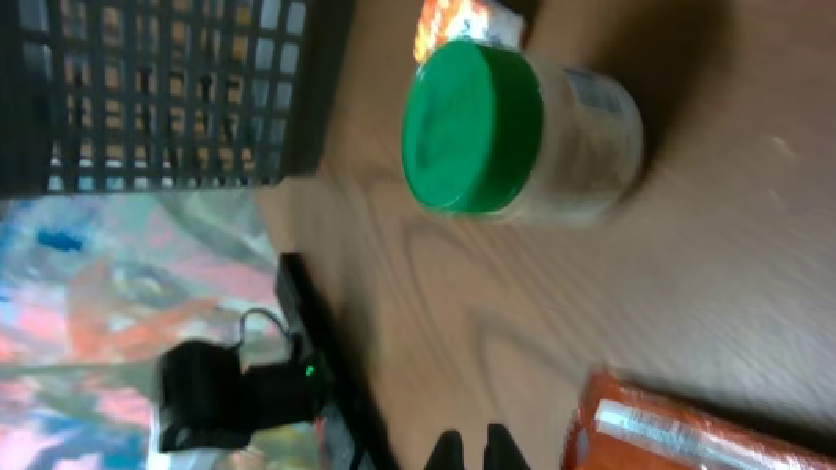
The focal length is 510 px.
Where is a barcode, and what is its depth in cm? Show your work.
Pixel: (594, 96)
Opposite edges: (568, 71), (608, 111)
Span in pixels = √((608 - 568)² + (111 - 71)²) = 57 px
Physical span ≈ 2.2 cm
Depth = focal length · physical span / span in pixels = 510 · 2.2 / 57 = 19.7 cm
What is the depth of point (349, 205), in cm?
49.3
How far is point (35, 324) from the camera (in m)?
0.920
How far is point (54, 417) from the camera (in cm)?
104.7
